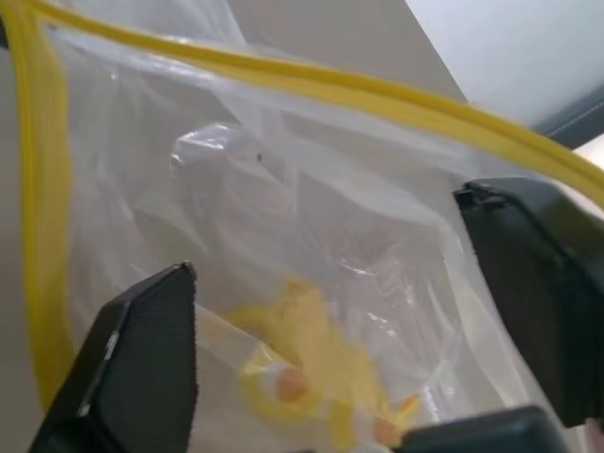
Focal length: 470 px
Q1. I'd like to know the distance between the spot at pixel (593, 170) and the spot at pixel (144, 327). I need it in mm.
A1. approx. 94 millimetres

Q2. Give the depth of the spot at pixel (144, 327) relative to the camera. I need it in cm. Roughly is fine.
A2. approx. 8 centimetres

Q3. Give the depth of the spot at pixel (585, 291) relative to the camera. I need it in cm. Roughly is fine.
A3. approx. 7 centimetres

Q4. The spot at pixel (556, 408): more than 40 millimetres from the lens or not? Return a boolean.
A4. true

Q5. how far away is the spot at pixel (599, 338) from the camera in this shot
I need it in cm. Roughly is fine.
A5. approx. 7 centimetres

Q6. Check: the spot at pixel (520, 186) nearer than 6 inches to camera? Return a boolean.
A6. true

